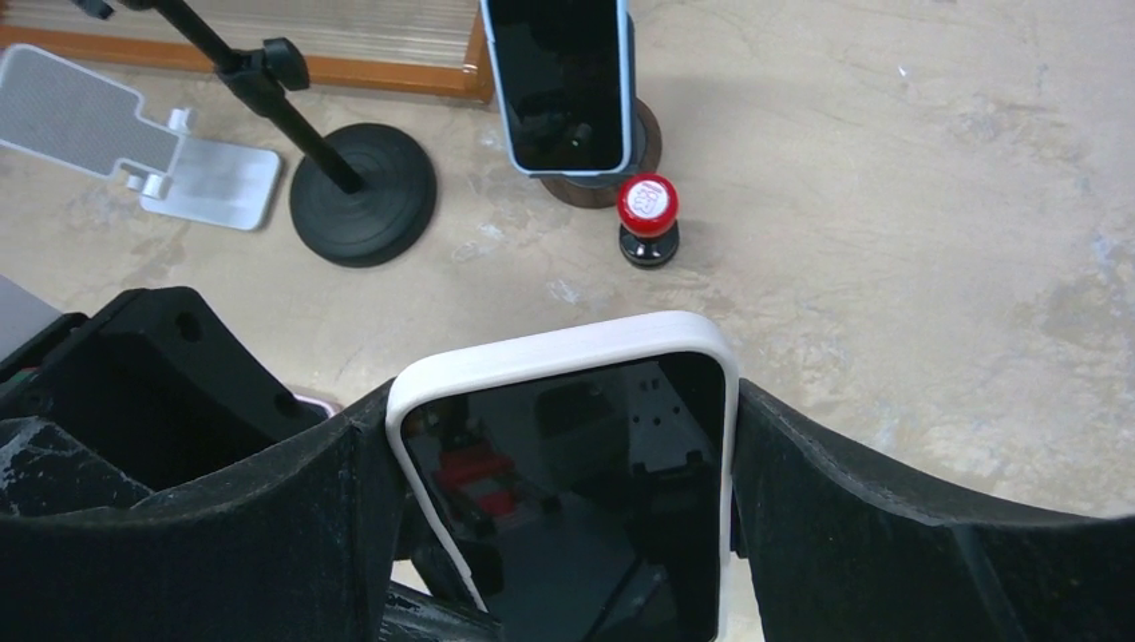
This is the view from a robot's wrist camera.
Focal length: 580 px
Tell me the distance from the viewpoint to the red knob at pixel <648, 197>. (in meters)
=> About 0.331 m
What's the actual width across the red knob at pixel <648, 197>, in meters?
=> About 0.034 m
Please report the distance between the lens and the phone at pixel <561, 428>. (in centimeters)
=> About 12.2 cm
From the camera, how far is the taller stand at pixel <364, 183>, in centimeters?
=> About 41.9 cm
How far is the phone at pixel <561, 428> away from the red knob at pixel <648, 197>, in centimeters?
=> About 23.5 cm
